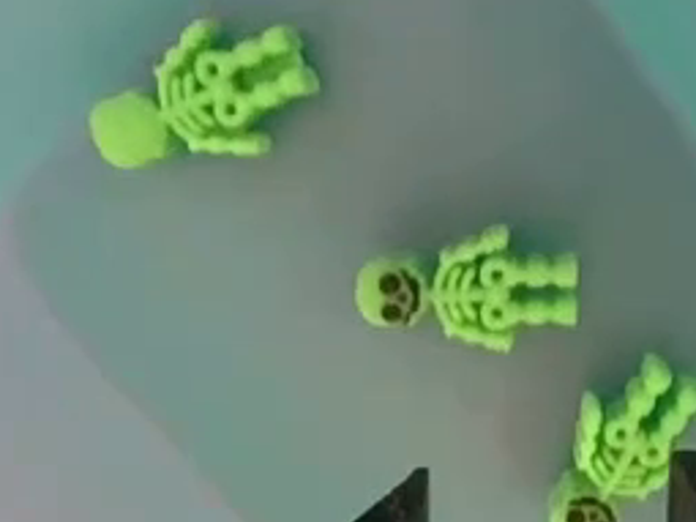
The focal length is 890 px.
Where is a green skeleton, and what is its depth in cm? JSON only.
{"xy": [489, 291], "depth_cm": 13.6}
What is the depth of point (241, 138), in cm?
13.6
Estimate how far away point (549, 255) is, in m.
0.14
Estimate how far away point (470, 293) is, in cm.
13.7
